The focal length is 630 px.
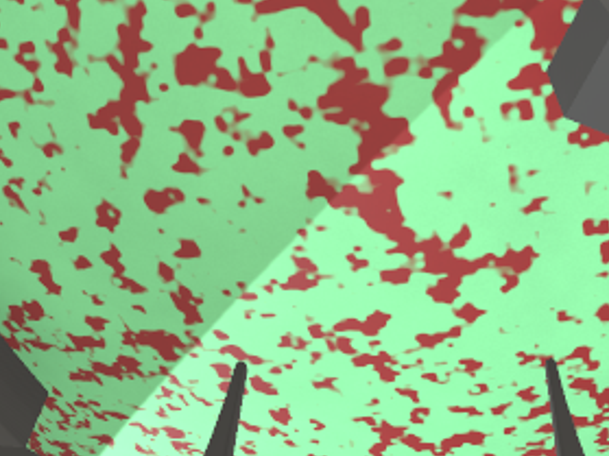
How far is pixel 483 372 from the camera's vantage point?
0.612 feet

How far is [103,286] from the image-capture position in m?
0.186

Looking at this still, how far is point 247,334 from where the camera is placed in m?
0.190

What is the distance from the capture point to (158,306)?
0.616 feet

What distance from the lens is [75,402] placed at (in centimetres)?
23.5

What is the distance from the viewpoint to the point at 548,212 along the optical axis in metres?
0.145

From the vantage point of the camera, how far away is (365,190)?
149 mm

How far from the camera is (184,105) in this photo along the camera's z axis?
0.141 meters

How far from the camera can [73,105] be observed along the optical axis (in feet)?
0.480
